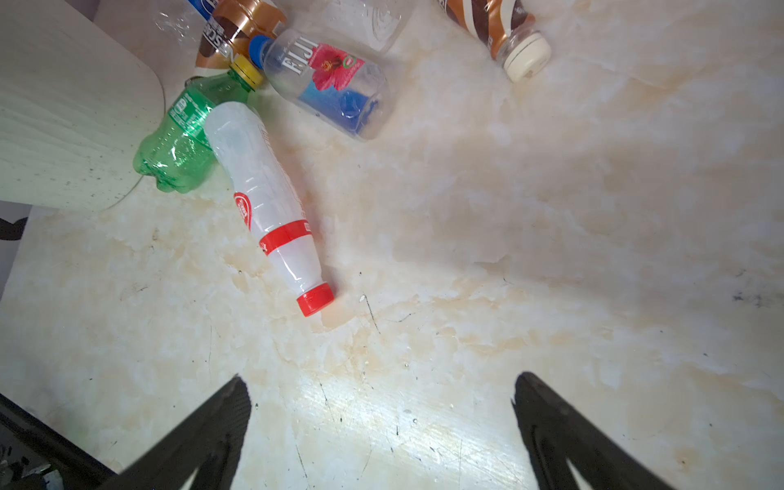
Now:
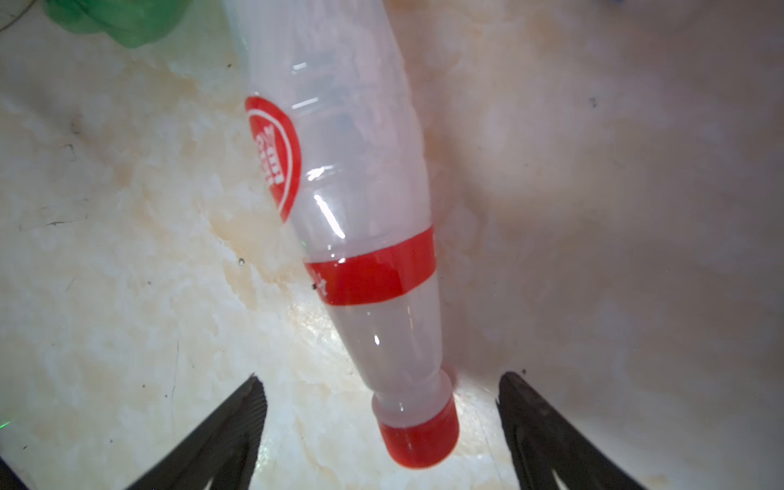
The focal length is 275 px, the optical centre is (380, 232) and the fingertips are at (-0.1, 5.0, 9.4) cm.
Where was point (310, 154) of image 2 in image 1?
[254, 204]
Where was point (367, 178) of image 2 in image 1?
[275, 208]
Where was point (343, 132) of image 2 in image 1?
[262, 194]
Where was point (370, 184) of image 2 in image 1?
[276, 210]
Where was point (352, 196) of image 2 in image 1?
[269, 213]
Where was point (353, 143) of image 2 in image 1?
[266, 198]
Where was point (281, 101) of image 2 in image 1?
[244, 191]
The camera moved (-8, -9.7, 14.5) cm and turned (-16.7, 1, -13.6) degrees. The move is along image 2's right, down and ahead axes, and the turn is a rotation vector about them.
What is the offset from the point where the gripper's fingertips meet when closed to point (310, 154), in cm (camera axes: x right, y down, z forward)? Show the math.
Same point in image 1: (254, 204)
Lens distortion: small
Corrected for the turn = (254, 204) rotated by (16.7, -1, 13.6) degrees = (257, 84)
Disparity in y = 84 - 154 = -70 px
Pixels from centre = 84 - 232 = -148 px
Depth = (focal length · move down - pixels from centre · move ahead) / disparity = (275 · (-9.7) - (-148) · 14.5) / (-70) = (-2667.5 - (-2146)) / (-70) = -521.5 / (-70) = 7.5 cm
Right of the camera = (x - centre x) · depth / focal length = (310 - 380) · 7.5 / 275 = -1.9 cm
Down from the camera = (y - centre y) · depth / focal length = (154 - 232) · 7.5 / 275 = -2.1 cm
Offset = (right, down, depth) - fingertips = (-1.9, -2.1, 7.5) - (-0.1, 5.0, 9.4) = (-1.8, -7.1, -1.9) cm
Would the fingertips close on that exact spot? no
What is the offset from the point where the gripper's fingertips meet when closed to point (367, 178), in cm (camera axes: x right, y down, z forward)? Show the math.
Same point in image 1: (275, 208)
Lens distortion: small
Corrected for the turn = (275, 208) rotated by (16.7, -1, 13.6) degrees = (280, 95)
Disparity in x = 280 - 367 = -87 px
Pixels from centre = 280 - 380 = -100 px
Depth = (focal length · move right - pixels from centre · move ahead) / disparity = (275 · (-8) - (-100) · 14.5) / (-87) = (-2200 - (-1450)) / (-87) = -750 / (-87) = 8.6 cm
Right of the camera = (x - centre x) · depth / focal length = (367 - 380) · 8.6 / 275 = -0.4 cm
Down from the camera = (y - centre y) · depth / focal length = (178 - 232) · 8.6 / 275 = -1.7 cm
Offset = (right, down, depth) - fingertips = (-0.4, -1.7, 8.6) - (-0.1, 5.0, 9.4) = (-0.3, -6.7, -0.8) cm
Would the fingertips close on that exact spot? no
